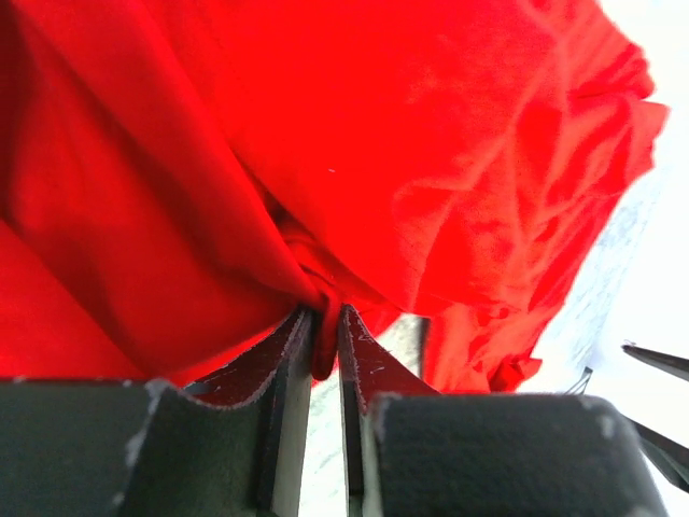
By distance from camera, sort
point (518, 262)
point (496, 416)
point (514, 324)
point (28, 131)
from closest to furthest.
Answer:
point (496, 416)
point (28, 131)
point (518, 262)
point (514, 324)

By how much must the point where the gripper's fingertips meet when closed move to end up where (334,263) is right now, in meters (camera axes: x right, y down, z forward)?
(0.002, -0.017, 0.018)

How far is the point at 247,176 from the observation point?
5.66 inches

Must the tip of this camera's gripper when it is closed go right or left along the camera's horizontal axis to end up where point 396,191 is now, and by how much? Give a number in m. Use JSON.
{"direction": "right", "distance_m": 0.024}

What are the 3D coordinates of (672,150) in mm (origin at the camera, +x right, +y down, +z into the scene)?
(373, -126, 472)

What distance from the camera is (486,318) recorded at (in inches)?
11.50

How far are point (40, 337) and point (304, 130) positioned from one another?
0.338ft

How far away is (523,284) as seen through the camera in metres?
0.257

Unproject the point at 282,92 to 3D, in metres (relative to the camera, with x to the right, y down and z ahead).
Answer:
(-0.019, -0.054, 0.135)

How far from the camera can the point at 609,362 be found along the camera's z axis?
656mm

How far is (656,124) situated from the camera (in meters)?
0.309

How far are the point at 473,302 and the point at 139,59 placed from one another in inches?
6.58

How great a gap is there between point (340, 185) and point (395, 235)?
0.087 feet

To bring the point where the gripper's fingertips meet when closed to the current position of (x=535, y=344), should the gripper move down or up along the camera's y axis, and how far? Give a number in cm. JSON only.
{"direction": "down", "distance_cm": 6.7}

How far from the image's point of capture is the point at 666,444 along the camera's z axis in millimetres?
268

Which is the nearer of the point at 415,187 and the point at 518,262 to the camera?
the point at 415,187

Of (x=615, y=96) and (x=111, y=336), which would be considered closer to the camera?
(x=111, y=336)

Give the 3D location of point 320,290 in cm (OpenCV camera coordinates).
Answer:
(-0.9, 1.1, 15.8)

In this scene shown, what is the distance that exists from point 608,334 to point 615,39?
0.507 metres

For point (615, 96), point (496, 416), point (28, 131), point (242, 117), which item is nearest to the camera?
point (496, 416)

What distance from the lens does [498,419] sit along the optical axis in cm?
3.2

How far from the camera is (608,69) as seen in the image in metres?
0.269

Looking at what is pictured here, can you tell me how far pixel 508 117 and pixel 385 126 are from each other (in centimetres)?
4.6

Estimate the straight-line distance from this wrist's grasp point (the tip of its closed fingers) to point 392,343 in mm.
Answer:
115

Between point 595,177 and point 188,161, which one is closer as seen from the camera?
point 188,161

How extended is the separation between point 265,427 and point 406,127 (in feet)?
0.363

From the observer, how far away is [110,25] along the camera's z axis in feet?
0.349
